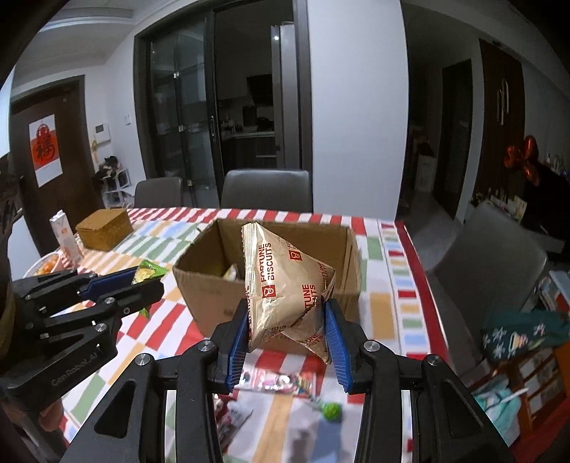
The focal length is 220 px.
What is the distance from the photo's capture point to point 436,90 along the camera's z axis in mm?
2111

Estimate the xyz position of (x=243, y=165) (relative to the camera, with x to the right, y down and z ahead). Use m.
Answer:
(-0.748, -1.347, 3.482)

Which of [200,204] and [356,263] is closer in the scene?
[356,263]

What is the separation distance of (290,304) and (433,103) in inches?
149.09

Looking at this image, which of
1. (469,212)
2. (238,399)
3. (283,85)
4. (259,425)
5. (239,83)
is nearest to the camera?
(259,425)

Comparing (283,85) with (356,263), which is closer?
(356,263)

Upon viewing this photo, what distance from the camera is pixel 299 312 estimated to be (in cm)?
9.8

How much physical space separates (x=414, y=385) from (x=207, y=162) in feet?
6.221

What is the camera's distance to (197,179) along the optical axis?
5.765ft

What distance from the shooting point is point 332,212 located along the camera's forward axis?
1.498m

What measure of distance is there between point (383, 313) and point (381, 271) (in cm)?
12.2

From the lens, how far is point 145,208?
2.945 feet

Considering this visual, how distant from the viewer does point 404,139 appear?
1095mm

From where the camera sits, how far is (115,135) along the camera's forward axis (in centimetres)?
151.2

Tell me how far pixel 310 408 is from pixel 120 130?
249.6cm

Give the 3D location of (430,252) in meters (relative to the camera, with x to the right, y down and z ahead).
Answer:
(1.298, 0.063, 1.700)

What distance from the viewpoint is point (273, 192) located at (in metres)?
0.821

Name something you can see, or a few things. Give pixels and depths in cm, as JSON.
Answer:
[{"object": "biscuit bag", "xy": [289, 289], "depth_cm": 9.9}]
